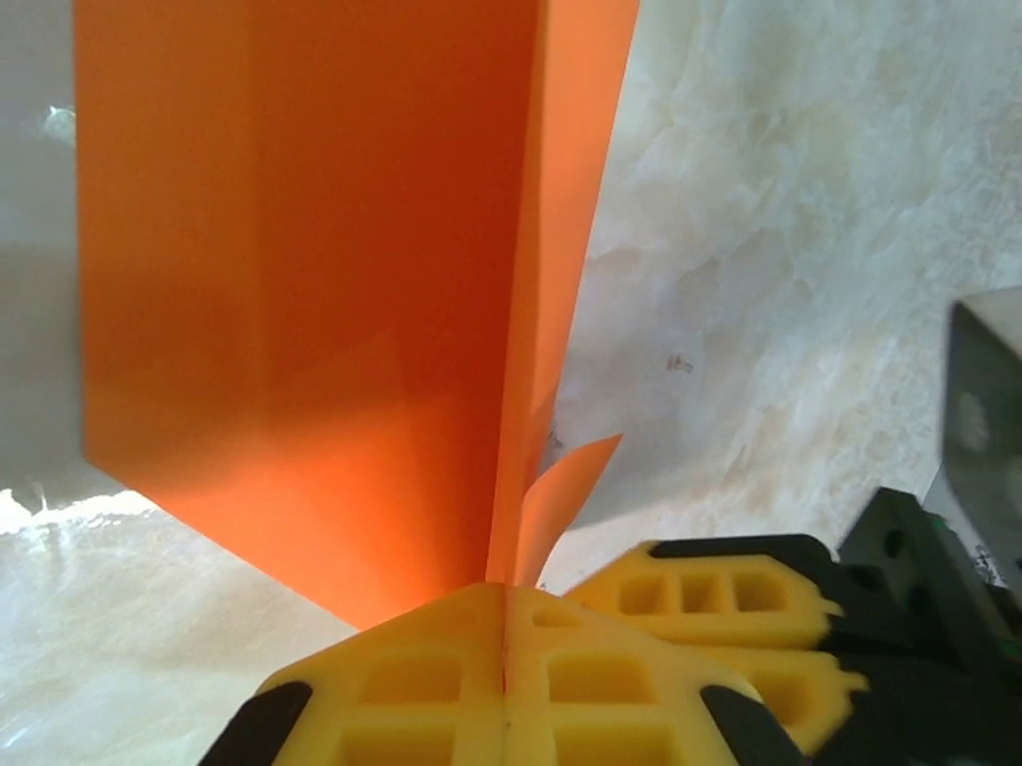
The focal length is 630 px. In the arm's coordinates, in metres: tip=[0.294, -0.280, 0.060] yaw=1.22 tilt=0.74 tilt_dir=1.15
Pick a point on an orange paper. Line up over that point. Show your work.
Orange paper: at (339, 195)
Spot straight below the gripper: (366, 493)
Offset right in the picture ≈ 0.002 m
Offset up in the picture ≈ 0.055 m
Picture right, in the arm's axes = (cos(yaw), sin(yaw)) = (cos(1.22), sin(1.22)) = (0.344, 0.939)
Picture up, in the arm's axes = (-sin(yaw), cos(yaw)) = (-0.939, 0.344)
Move = offset right × picture right + offset up × picture up = 0.002 × (0.344, 0.939) + 0.055 × (-0.939, 0.344) = (-0.051, 0.021) m
Target = tip + move = (0.294, -0.280) + (-0.051, 0.021) = (0.243, -0.259) m
Distance to move = √((-0.051)² + 0.021²) = 0.055 m
Lined up already (within 0.02 m)? 0.055 ≥ 0.02, so no
